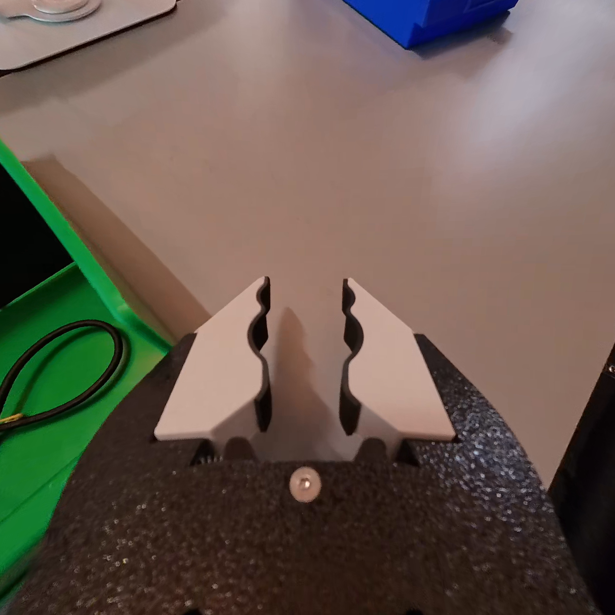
**Is the bare grey table at (332, 166) nearer the camera than the green bin at (66, 382) is?
(A) Yes (B) No**
(B) No

**Compute the depth of the spot at (499, 96) in camera coordinates.
(A) 7.9 cm (B) 4.2 cm (C) 27.8 cm (D) 14.8 cm**
(C) 27.8 cm

**Which of these is closer to the viewer: the spot at (31, 79) or the spot at (314, 266)?
(A) the spot at (314, 266) (B) the spot at (31, 79)**
(A) the spot at (314, 266)

**How far away from the viewer does the spot at (428, 350) sit?
(A) 4.3 cm (B) 8.7 cm (C) 2.1 cm**
(B) 8.7 cm

